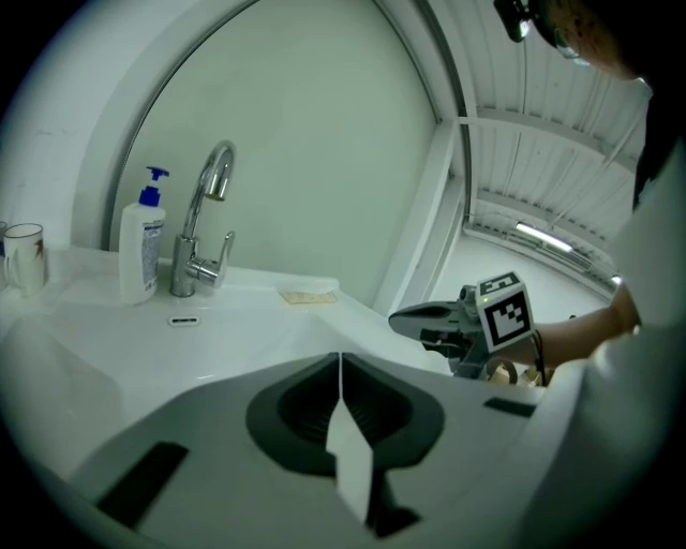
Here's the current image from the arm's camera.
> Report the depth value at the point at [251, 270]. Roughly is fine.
39cm
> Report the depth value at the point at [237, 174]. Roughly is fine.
37cm
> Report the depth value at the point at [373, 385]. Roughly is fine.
7cm
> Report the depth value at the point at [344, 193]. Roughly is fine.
69cm
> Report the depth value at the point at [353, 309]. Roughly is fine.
53cm
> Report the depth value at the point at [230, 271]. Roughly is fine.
33cm
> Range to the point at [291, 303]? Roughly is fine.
41cm
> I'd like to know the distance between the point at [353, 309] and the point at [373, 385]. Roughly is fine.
46cm
